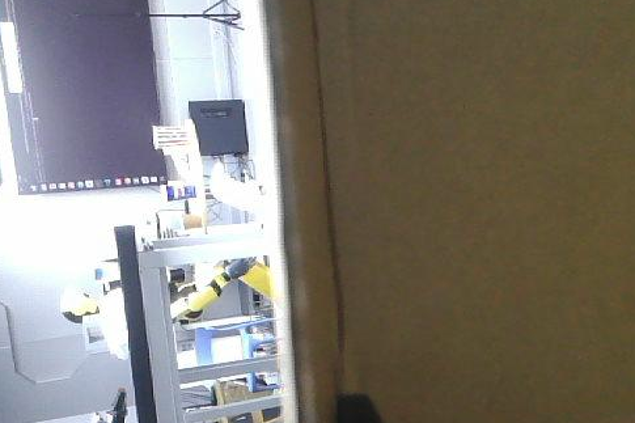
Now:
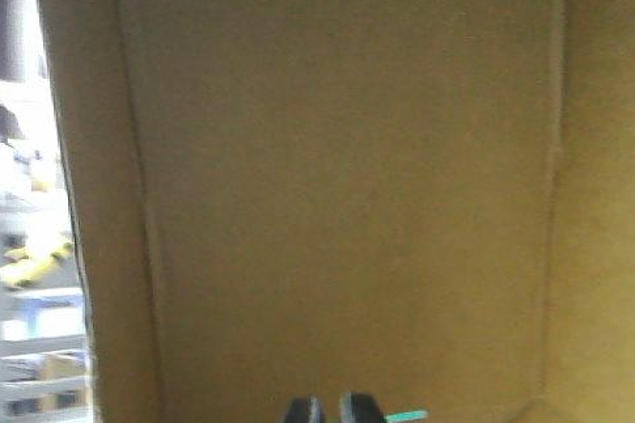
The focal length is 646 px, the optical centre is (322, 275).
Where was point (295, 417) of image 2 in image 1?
on the gripper
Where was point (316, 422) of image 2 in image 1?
on the gripper
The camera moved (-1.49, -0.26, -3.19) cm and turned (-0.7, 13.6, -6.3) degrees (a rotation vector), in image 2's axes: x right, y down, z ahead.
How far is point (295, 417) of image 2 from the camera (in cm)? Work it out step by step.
Match in image 1: it moves with the camera, so can't triangulate
Estimated depth ≈ 10.7 cm
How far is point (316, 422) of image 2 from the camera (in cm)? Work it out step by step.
Match in image 1: it moves with the camera, so can't triangulate
Estimated depth ≈ 10.4 cm
